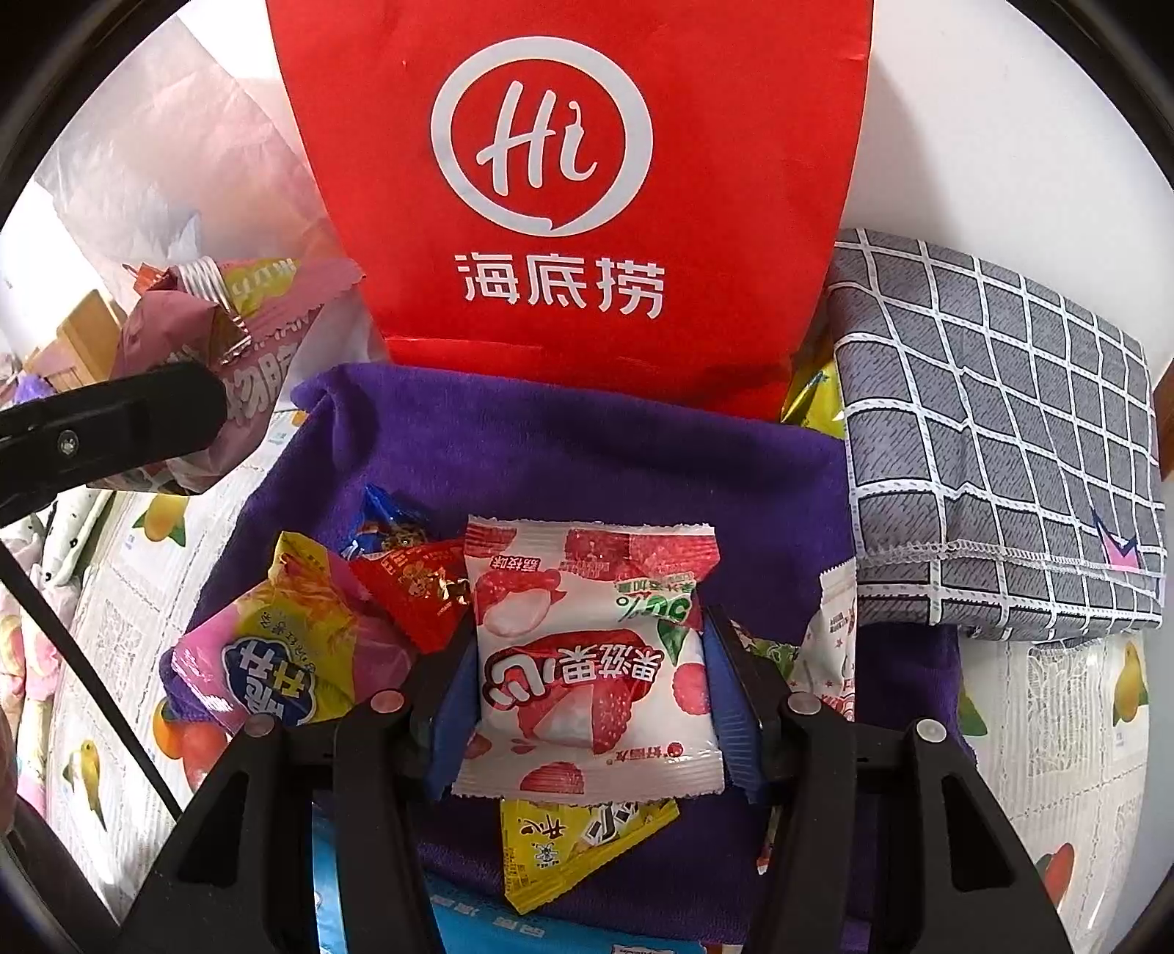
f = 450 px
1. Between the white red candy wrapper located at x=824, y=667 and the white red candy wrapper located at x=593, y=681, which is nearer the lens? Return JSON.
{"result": "white red candy wrapper located at x=593, y=681"}
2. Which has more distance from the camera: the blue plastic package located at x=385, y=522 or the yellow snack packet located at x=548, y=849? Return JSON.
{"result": "blue plastic package"}
